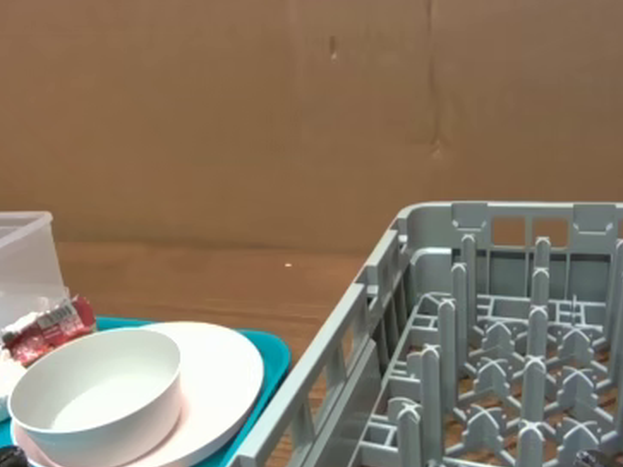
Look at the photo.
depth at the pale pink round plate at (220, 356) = 0.456 m.
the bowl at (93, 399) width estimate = 0.115 m.
